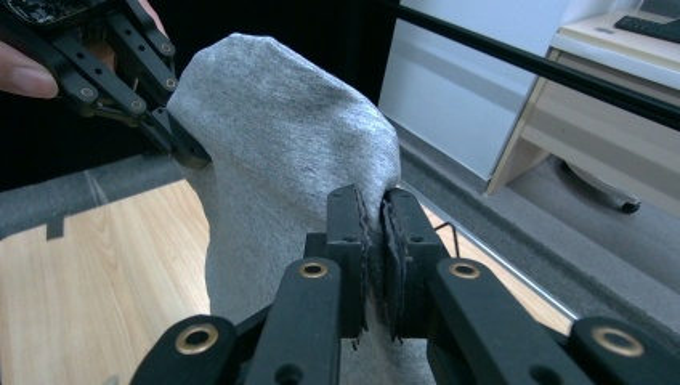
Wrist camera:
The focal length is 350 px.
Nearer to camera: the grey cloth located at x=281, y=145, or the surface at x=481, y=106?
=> The grey cloth located at x=281, y=145.
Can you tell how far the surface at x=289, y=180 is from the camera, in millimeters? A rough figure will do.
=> 134 mm.
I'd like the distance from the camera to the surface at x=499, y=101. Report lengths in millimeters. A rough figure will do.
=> 1377 mm.
